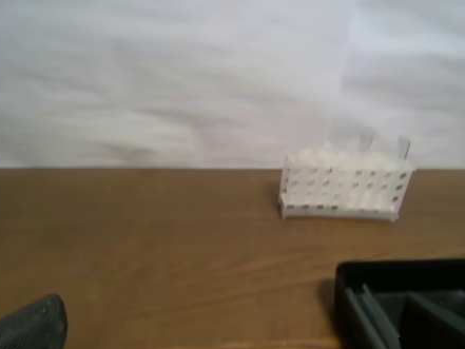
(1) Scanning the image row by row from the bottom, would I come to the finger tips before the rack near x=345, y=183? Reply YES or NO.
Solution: YES
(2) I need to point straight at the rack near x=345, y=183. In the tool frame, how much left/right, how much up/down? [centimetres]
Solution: right: 15.5, then down: 13.6
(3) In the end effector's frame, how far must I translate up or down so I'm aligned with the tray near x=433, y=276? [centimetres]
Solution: down: 18.3
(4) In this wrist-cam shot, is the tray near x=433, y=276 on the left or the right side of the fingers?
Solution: right
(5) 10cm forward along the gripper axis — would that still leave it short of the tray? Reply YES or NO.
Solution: YES
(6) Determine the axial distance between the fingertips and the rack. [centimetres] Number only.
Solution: 38.1
